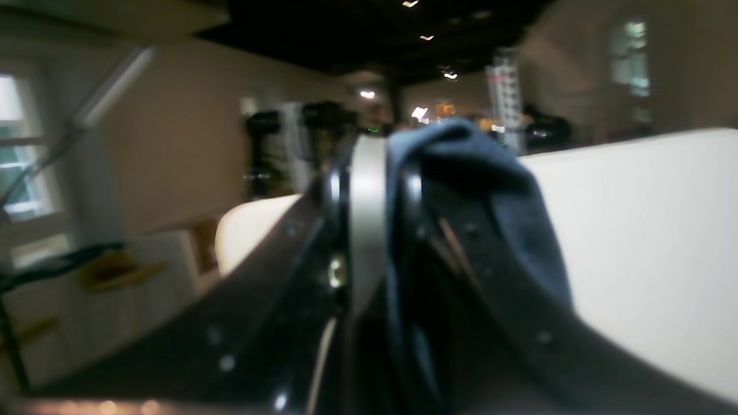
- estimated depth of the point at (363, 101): 465cm
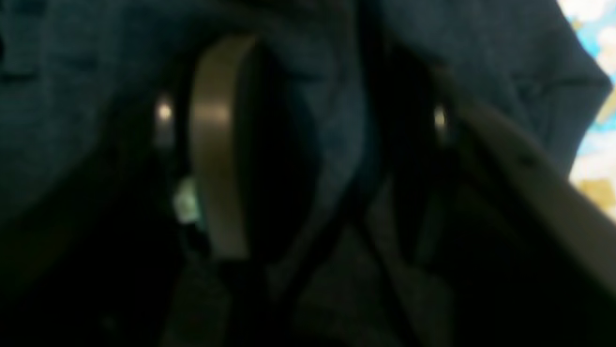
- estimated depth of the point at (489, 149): 8cm
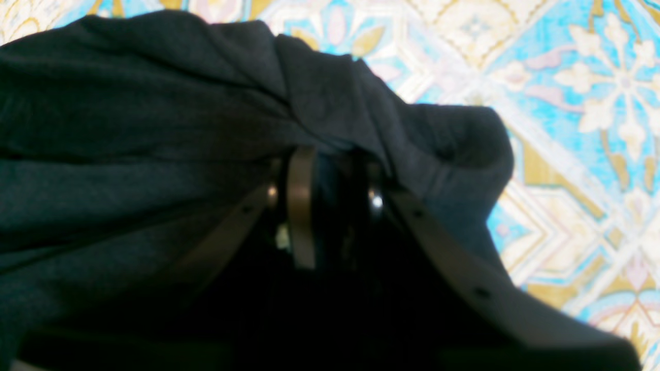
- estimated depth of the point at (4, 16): 15cm
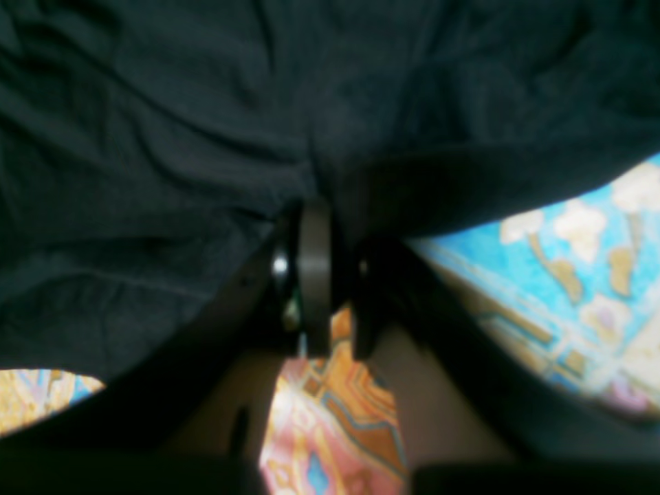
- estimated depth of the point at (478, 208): 12cm
